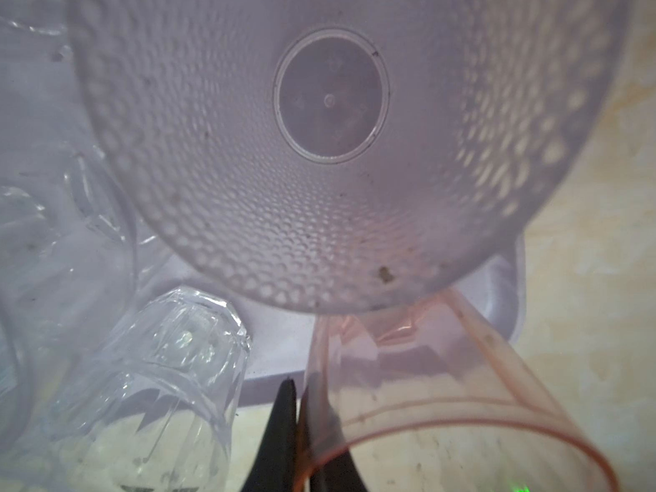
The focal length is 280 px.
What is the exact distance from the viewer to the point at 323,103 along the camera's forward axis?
11.0 centimetres

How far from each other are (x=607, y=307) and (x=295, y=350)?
0.501 ft

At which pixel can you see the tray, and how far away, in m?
(506, 294), 0.136 m

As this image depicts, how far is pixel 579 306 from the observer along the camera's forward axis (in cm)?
14.7

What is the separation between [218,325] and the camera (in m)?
0.152

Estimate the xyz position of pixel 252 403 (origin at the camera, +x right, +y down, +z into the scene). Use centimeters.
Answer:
(-4.5, 8.6, 16.4)

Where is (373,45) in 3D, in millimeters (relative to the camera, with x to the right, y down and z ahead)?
(16, -69, 102)

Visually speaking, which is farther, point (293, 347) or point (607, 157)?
point (293, 347)

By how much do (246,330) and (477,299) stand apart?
0.390 feet

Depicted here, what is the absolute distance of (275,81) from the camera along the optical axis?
107 millimetres

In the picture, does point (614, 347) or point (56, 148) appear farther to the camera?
point (614, 347)

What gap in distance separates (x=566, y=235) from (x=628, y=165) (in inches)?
1.24

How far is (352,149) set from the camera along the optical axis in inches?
4.59

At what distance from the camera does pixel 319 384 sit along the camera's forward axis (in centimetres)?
8.6

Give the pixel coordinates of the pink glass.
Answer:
[432, 385]

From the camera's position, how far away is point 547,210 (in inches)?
5.08

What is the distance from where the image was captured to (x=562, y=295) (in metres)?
0.145

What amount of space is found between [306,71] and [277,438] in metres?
0.113
